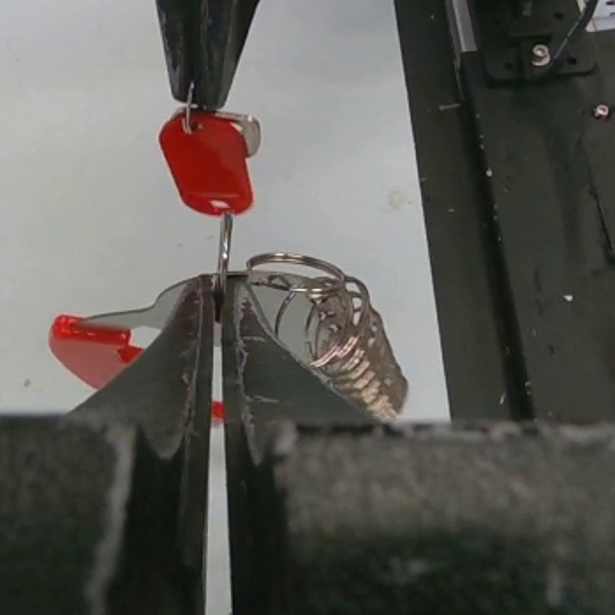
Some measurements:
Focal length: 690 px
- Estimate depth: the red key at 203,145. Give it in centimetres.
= 17.3
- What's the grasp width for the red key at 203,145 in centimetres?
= 2.0
